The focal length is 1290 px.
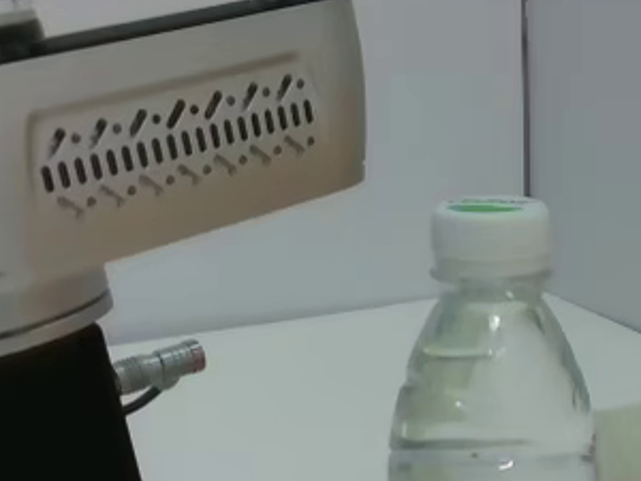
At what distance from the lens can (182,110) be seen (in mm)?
276

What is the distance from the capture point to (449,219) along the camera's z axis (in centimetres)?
33.9

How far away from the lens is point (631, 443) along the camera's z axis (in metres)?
0.52

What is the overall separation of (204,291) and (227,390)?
0.439 ft

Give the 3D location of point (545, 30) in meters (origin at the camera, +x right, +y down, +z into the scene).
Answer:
(0.158, -0.146, 0.906)

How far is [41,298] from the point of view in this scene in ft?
0.90

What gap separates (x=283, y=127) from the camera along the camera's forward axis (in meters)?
0.29

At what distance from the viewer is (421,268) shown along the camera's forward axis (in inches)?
36.77

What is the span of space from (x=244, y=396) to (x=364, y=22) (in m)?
0.28

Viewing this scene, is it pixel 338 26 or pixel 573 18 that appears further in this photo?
pixel 573 18

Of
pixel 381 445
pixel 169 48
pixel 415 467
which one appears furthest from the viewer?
pixel 381 445

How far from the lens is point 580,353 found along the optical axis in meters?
0.79

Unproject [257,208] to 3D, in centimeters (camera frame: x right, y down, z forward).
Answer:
(-1.4, -0.7, 29.0)

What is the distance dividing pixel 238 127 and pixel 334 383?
1.613 ft

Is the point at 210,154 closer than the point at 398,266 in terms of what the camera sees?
Yes

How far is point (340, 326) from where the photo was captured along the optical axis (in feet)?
2.90

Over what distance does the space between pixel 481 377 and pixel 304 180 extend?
0.09m

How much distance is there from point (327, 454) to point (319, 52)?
0.39 m

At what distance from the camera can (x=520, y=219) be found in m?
0.34

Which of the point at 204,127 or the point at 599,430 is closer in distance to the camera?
the point at 204,127

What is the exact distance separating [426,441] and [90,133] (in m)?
0.13

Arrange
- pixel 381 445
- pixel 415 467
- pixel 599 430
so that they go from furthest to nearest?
pixel 381 445, pixel 599 430, pixel 415 467

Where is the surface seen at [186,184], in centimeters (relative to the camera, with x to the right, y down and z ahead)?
(-2.8, -1.2, 27.9)
